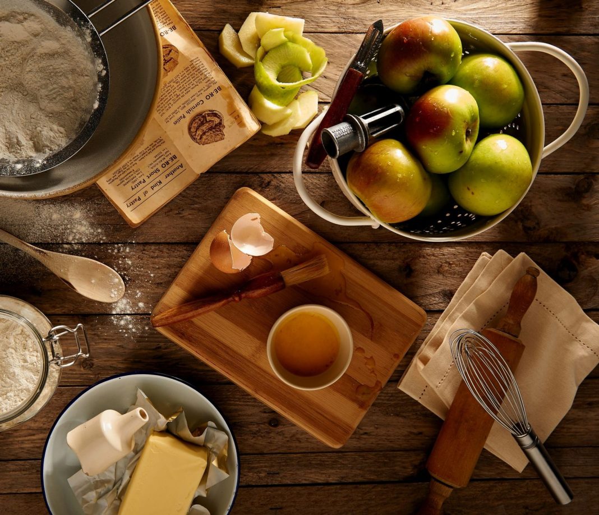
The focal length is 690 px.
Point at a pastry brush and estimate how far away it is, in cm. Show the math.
Position in the image: (246, 291)
Opposite edges: (151, 323), (327, 263)
Apparent size = sqrt((327 - 151)^2 + (323 - 263)^2) = 186 px
Physical size: about 19.9 cm
Depth = focal length * physical size / apparent size = 690 * 19.9 / 186 = 73.8 cm
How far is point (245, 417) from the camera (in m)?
0.797
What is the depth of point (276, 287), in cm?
73.9
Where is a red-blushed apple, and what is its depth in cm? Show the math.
Position in the image: (443, 128)
Opposite edges: (436, 173), (449, 85)
Apparent size = sqrt((449 - 436)^2 + (173 - 85)^2) = 89 px
Physical size: about 7.9 cm
Depth = focal length * physical size / apparent size = 690 * 7.9 / 89 = 61.2 cm
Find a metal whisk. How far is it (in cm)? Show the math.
Position in the image: (503, 402)
Opposite edges: (458, 330), (567, 503)
Apparent size = sqrt((567 - 458)^2 + (503 - 330)^2) = 204 px
Physical size: about 22.3 cm
Depth = focal length * physical size / apparent size = 690 * 22.3 / 204 = 75.4 cm
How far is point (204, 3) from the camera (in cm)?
75.3
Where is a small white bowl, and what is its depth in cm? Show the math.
Position in the image: (331, 369)
Opposite edges: (285, 383), (343, 319)
Apparent size = sqrt((343 - 285)^2 + (383 - 319)^2) = 86 px
Physical size: about 9.2 cm
Depth = focal length * physical size / apparent size = 690 * 9.2 / 86 = 73.8 cm
